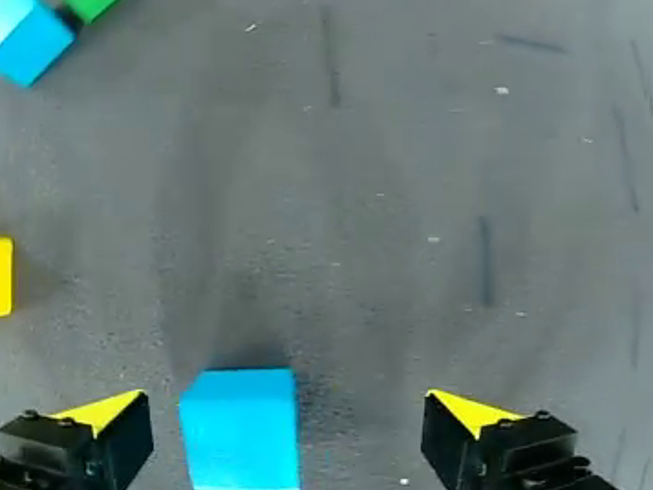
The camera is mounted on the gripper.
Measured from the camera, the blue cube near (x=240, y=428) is 8.8 cm away.
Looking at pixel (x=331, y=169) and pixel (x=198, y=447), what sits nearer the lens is pixel (x=198, y=447).
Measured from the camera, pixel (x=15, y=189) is 11.5 cm away.
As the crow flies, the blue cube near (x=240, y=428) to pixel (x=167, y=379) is 4.2 cm.
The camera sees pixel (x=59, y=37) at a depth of 11.0 cm.
